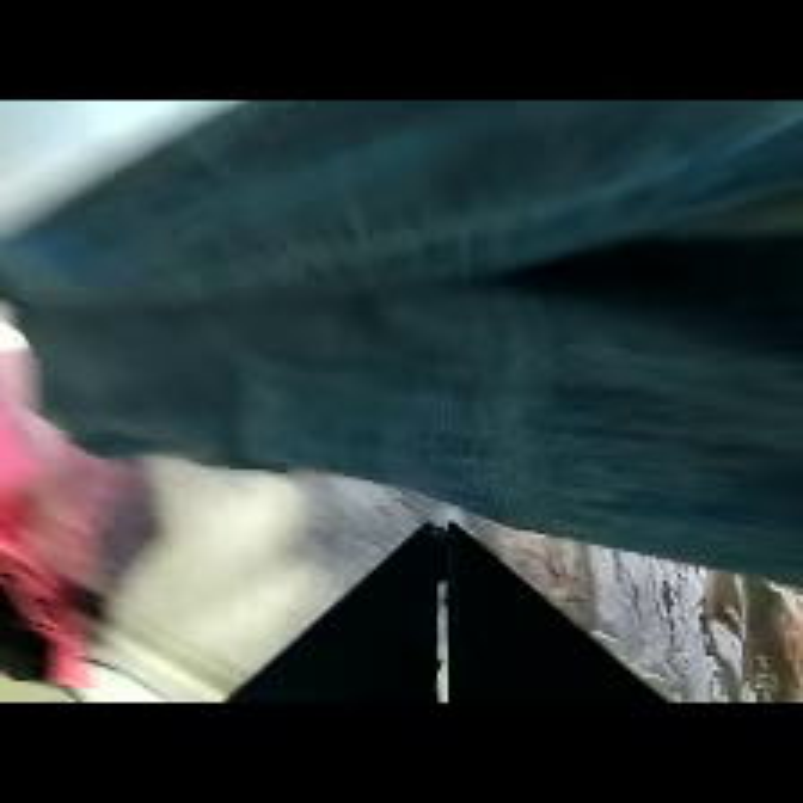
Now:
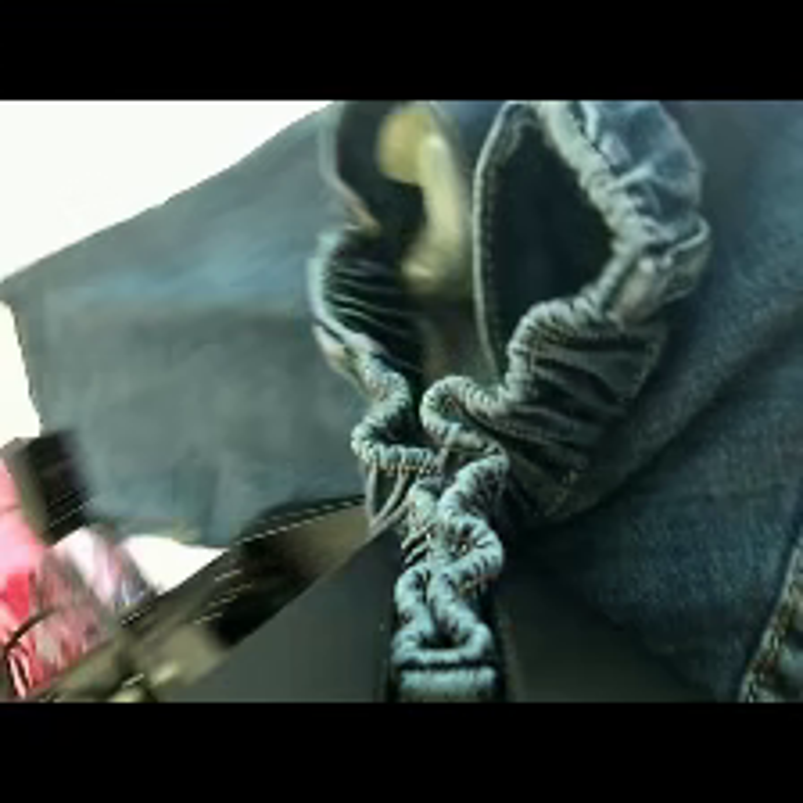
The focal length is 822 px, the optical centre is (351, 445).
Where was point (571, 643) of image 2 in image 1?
on the gripper
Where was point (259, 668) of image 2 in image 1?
on the gripper
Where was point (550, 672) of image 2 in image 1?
on the gripper
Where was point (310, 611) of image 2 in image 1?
on the gripper
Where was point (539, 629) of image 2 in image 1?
on the gripper
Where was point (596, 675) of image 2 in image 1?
on the gripper
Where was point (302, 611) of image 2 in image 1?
on the gripper
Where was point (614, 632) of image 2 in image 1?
on the gripper
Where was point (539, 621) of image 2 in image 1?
on the gripper
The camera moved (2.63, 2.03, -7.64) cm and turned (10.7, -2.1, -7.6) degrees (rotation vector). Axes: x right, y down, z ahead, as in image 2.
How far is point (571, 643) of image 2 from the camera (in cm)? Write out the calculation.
Match in image 1: it moves with the camera, so can't triangulate
Depth: about 11.2 cm
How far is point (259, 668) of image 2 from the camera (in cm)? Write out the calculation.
Match in image 1: it moves with the camera, so can't triangulate
Depth: about 10.4 cm
